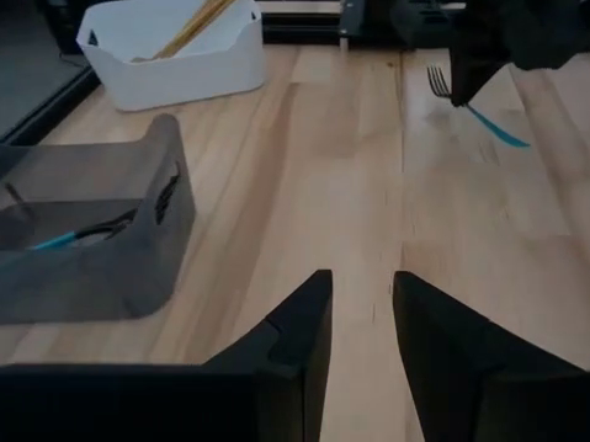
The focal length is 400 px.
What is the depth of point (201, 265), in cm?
30.4
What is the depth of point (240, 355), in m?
0.062
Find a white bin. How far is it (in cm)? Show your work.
Pixel: (216, 67)
Edges: (89, 60), (261, 39)
Apparent size = sqrt((261 - 89)^2 + (60 - 39)^2) = 173 px
Actual size: about 18.4 cm
Distance from the camera = focal length * actual size / apparent size = 400 * 18.4 / 173 = 42.5 cm
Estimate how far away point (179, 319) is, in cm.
27.2
